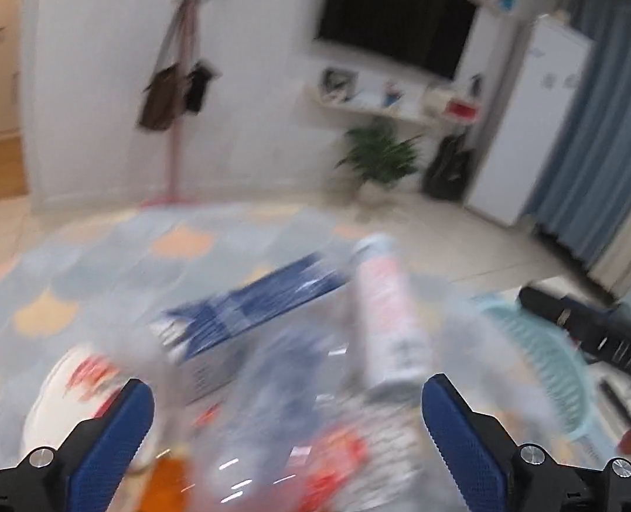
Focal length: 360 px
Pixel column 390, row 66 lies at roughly one hundred eighty-six centimetres from the camera.
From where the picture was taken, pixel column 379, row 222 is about two hundred eight centimetres away.
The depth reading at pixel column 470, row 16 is one hundred seventy-six centimetres.
